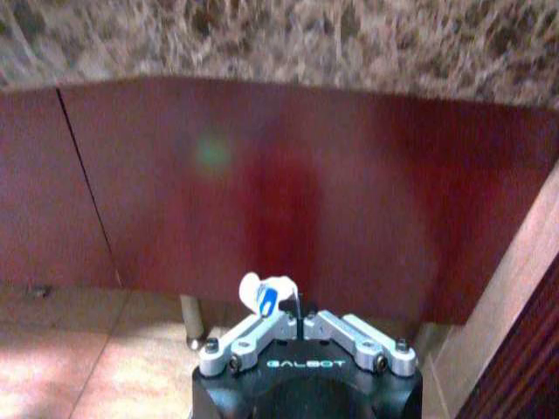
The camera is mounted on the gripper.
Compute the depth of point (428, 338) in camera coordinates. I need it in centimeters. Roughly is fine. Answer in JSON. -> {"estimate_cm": 70}
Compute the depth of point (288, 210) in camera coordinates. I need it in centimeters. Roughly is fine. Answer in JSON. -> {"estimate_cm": 49}
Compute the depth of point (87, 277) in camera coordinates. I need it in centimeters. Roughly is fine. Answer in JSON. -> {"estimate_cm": 61}
